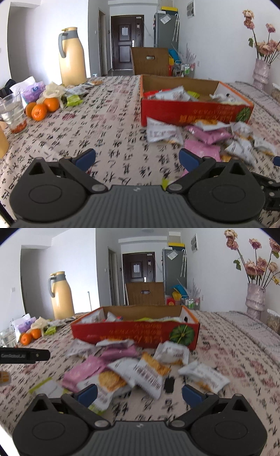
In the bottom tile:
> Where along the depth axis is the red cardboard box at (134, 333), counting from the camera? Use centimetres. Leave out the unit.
29.4
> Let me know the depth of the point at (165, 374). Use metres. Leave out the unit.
0.213
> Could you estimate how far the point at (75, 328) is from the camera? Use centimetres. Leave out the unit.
30.9
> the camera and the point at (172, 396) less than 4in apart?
No.
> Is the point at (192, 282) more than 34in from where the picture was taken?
Yes.
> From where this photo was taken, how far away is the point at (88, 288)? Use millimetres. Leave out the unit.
2496
